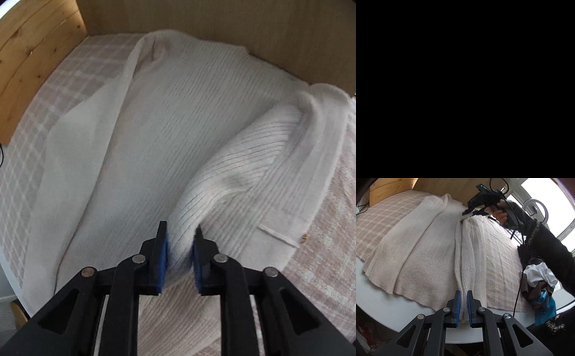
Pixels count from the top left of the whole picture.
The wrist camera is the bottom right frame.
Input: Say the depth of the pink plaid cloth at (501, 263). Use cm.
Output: about 27.5 cm
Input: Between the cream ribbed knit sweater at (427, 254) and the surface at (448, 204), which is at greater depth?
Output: the surface at (448, 204)
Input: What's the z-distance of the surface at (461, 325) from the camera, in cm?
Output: about 12.3 cm
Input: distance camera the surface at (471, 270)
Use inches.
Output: about 5.9 in
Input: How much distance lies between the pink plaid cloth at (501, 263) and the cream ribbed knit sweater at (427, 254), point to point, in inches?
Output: about 9.4 in
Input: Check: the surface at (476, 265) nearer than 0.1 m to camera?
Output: no
